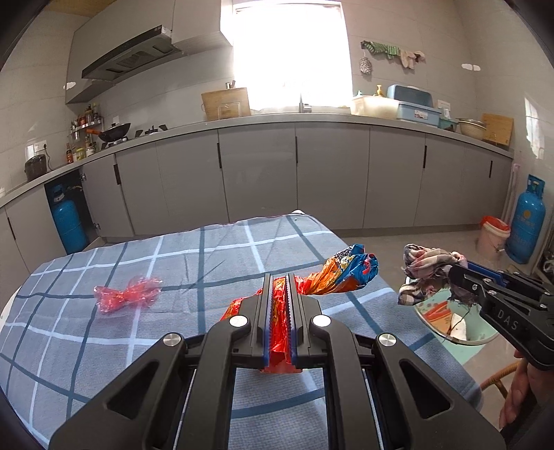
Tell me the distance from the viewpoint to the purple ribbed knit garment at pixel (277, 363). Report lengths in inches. no purple ribbed knit garment visible
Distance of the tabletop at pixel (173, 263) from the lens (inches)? 14.5
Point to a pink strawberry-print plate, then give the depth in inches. not found
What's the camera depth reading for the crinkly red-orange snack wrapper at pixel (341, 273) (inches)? 6.2
